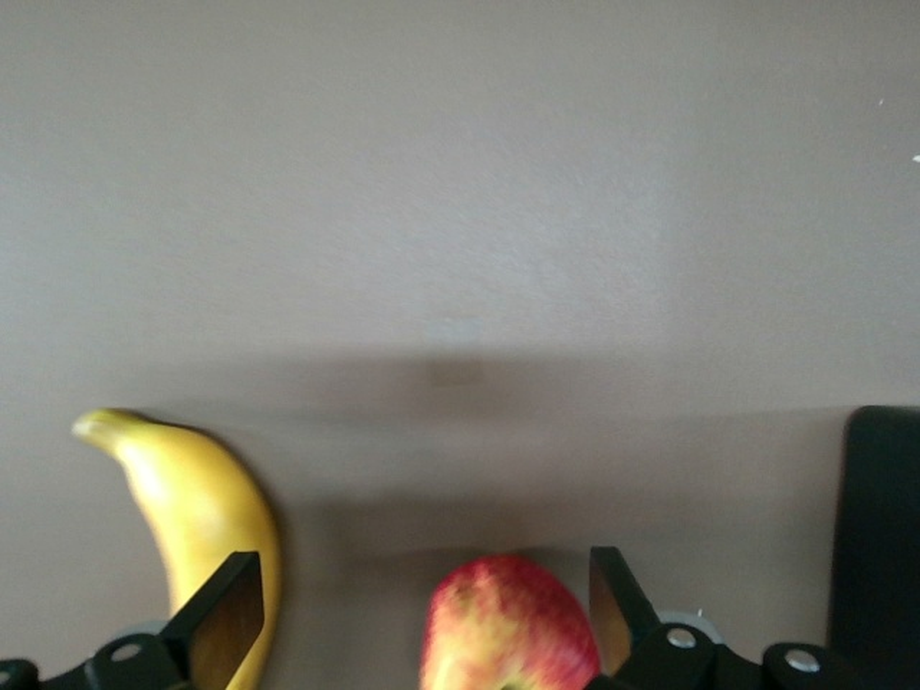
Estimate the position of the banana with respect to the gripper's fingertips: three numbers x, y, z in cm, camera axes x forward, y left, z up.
(5.4, 9.1, -0.1)
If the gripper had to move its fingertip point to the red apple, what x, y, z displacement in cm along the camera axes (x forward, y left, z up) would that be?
(3.2, -2.5, -3.6)
